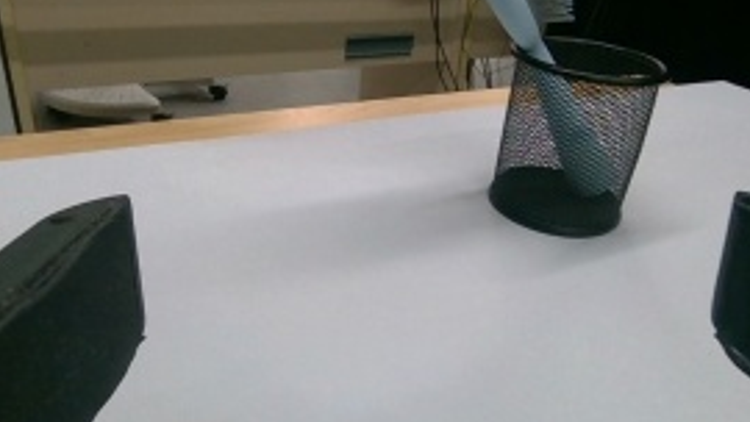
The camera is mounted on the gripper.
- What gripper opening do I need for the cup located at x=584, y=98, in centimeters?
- 8 cm.
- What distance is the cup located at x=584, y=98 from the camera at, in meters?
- 0.32 m.
